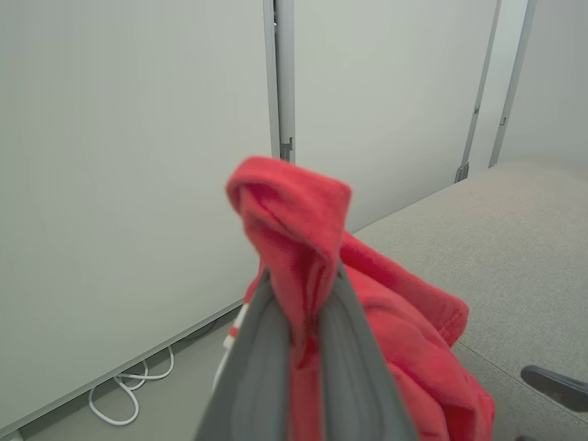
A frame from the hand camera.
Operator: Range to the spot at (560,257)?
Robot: 19in
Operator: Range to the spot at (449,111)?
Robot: 47in
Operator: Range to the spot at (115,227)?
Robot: 23in
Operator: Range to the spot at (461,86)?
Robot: 46in
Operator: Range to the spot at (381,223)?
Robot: 27in
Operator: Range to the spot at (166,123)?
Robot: 23in
